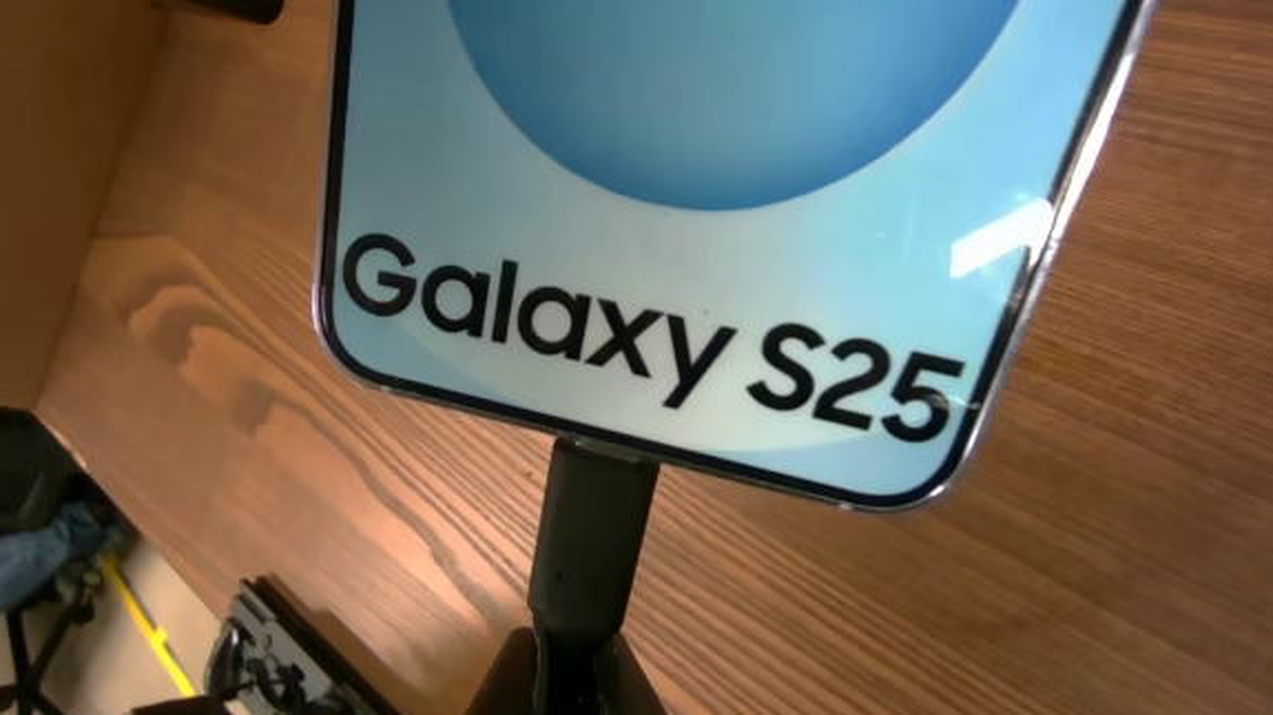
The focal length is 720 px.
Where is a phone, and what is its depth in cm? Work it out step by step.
Position in the image: (696, 209)
Edges: (319, 254), (1052, 254)
Size in pixels = 1052 − 319 = 733 px
Real size ≈ 7.0 cm
Depth = focal length × real size / size in pixels = 720 × 7.0 / 733 = 6.9 cm
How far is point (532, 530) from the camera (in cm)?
42.7
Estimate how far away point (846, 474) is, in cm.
7.1
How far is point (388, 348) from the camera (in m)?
0.077
